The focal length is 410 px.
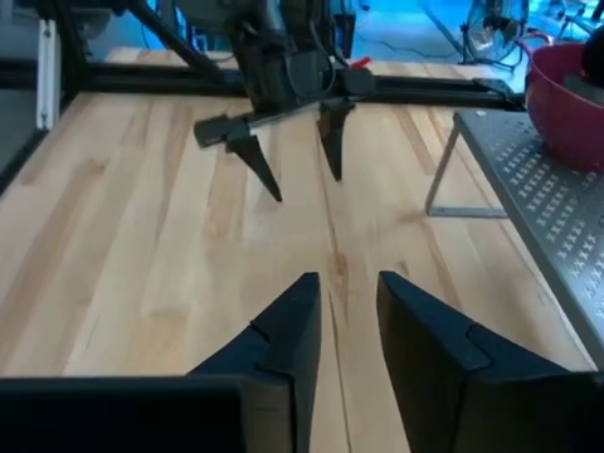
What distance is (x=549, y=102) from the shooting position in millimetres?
314

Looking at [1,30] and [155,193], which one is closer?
[155,193]

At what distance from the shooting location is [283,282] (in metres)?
0.415

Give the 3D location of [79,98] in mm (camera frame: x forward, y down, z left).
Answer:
(662, -204, 354)

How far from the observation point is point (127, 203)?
0.489 meters

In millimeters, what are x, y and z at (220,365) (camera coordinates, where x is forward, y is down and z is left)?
(61, 21, 12)

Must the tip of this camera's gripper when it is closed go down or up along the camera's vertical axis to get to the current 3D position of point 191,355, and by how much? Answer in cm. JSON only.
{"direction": "down", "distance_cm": 9.2}

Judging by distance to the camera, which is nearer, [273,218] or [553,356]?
[553,356]

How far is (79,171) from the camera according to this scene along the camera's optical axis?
0.528m

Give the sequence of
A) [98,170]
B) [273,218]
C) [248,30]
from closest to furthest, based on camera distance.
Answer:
[248,30] → [273,218] → [98,170]

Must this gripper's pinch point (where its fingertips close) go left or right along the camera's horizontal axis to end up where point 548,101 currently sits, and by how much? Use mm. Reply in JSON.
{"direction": "right", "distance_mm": 181}

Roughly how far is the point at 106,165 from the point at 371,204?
34.8cm

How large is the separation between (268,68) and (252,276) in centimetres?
20.0

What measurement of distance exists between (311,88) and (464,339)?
12.73 inches

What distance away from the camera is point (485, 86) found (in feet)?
2.468

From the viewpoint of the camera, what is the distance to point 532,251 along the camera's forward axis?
0.940 ft

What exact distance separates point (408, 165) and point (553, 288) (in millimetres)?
348

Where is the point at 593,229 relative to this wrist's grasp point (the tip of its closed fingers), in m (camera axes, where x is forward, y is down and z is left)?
(0.187, -0.016, -0.204)

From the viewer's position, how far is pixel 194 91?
2.268 feet

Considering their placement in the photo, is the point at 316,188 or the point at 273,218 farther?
the point at 316,188

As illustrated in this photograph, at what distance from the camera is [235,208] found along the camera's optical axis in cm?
49.4

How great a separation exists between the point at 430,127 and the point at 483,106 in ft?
0.453

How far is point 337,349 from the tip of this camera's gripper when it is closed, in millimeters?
272

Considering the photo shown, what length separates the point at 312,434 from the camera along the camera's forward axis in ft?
1.019

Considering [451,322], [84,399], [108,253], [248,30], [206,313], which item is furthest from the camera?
[108,253]

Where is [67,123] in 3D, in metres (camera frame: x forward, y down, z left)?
(0.607, -0.150, 0.343)

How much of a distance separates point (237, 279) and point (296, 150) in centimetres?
25.0
